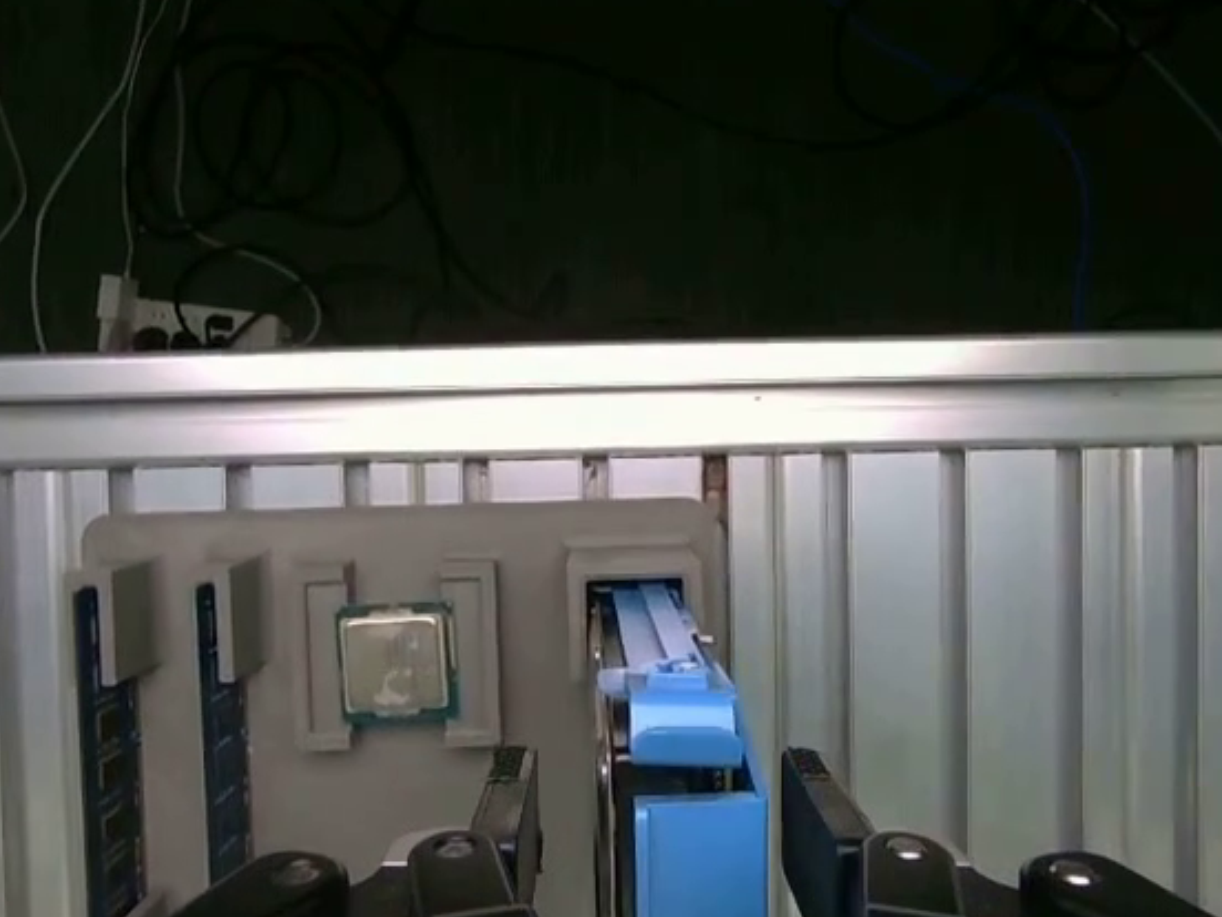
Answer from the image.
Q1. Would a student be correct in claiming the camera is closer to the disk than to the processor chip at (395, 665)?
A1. Yes

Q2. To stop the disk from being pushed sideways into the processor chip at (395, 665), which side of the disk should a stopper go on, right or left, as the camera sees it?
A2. Left

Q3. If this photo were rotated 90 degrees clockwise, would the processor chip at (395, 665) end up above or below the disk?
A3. Above

